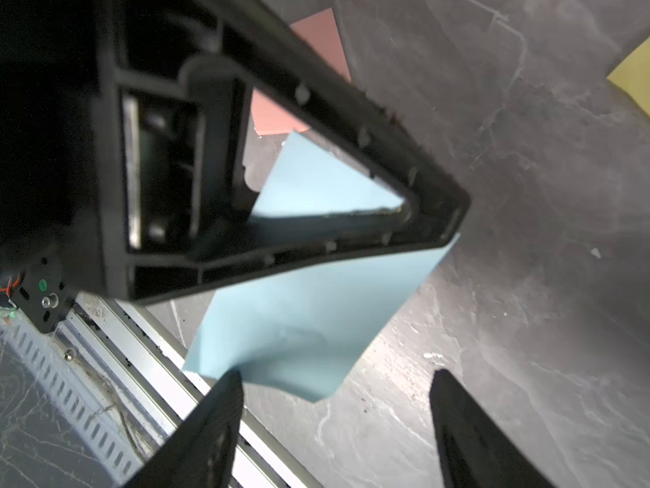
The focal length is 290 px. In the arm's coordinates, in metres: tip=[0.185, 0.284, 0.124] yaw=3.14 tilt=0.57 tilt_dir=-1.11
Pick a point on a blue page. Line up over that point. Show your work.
Blue page: at (289, 327)
Where the gripper would land: (330, 381)
Gap right in the image ≈ -0.009 m
Gap up in the image ≈ 0.020 m
Image right, in the arm's axes = (cos(yaw), sin(yaw)) = (cos(3.14), sin(3.14)) = (-1.000, 0.002)
Image up, in the arm's axes = (-sin(yaw), cos(yaw)) = (-0.002, -1.000)
Move = gap right · image right + gap up · image up = -0.009 · (-1.000, 0.002) + 0.020 · (-0.002, -1.000) = (0.009, -0.020) m
New position = tip + move = (0.185, 0.284) + (0.009, -0.020) = (0.194, 0.264) m
Length of the move = √(0.009² + (-0.020)²) = 0.022 m
Lined up to begin with (within 0.02 m)? 0.022 ≥ 0.02, so no
